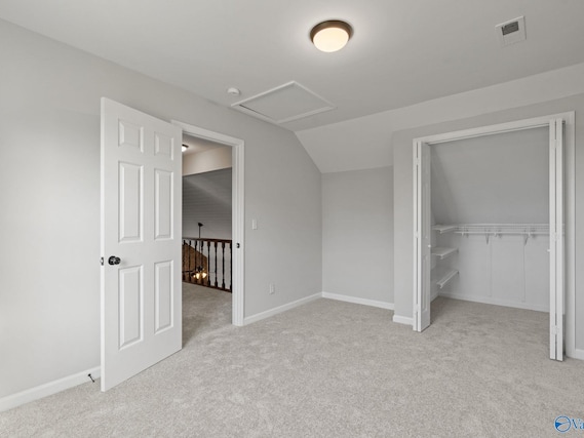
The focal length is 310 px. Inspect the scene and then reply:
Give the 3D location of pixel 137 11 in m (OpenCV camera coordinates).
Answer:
(-0.91, -1.22, 1.82)

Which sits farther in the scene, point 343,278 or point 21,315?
point 343,278

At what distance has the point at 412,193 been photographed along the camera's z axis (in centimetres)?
343

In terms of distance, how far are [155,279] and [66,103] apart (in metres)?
1.44

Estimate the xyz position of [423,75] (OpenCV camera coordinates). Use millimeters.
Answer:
(1106, -1211, 2633)

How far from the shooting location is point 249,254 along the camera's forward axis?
11.6 ft

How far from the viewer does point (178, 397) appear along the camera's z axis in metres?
2.03

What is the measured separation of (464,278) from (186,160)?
4839 millimetres

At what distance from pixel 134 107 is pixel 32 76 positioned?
66cm

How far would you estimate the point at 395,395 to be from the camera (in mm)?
2073

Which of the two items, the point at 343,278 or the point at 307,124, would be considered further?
the point at 343,278

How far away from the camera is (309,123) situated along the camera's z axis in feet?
12.7

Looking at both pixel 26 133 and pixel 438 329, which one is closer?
pixel 26 133

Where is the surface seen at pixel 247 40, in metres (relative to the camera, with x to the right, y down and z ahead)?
(-0.30, -1.22, 2.12)

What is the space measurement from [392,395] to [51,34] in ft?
10.9

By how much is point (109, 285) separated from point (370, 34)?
2464 mm

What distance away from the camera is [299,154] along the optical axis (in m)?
4.34

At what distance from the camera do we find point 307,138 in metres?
4.25

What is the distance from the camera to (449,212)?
14.8 ft

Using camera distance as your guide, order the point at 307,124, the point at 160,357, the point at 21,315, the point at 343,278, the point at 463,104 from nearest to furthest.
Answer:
1. the point at 21,315
2. the point at 160,357
3. the point at 463,104
4. the point at 307,124
5. the point at 343,278

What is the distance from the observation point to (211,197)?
589cm

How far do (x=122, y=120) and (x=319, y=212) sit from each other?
3074mm

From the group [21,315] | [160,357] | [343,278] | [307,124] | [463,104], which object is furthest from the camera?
[343,278]
